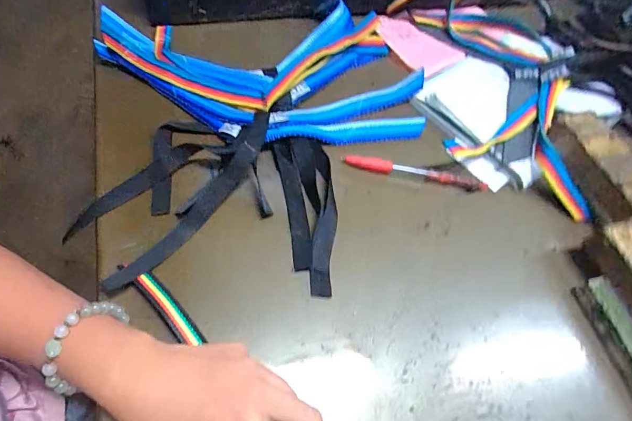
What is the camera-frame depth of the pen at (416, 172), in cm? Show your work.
Edge pixels: (343, 158), (486, 187)
Actual size parallel to the image plane ~ 13.8 cm
Apparent size = sqrt((486 - 343)**2 + (187 - 158)**2) = 146 px
Focal length ~ 380 px
Distance from the camera = focal length * actual size / apparent size = 380 * 13.8 / 146 = 35.9 cm
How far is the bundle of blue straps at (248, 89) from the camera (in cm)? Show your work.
Edge pixels: (133, 75), (421, 71)
Actual size parallel to the image plane ~ 29.9 cm
Apparent size = sqrt((421 - 133)**2 + (75 - 71)**2) = 288 px
Distance from the camera = focal length * actual size / apparent size = 380 * 29.9 / 288 = 39.5 cm
